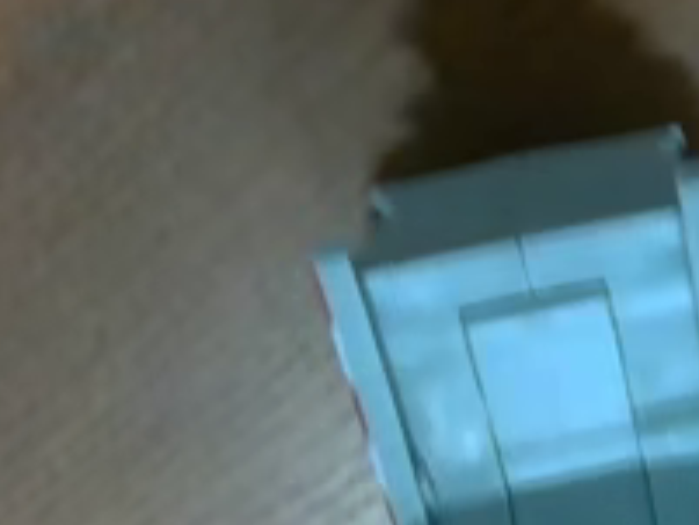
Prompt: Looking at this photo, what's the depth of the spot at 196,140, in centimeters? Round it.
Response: 20 cm

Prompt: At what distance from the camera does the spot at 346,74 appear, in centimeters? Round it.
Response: 19 cm

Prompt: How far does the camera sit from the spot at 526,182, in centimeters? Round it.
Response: 14 cm

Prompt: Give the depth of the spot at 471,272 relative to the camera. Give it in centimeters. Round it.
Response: 13 cm

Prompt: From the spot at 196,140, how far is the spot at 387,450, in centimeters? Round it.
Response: 8 cm

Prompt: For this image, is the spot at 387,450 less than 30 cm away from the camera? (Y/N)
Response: Y

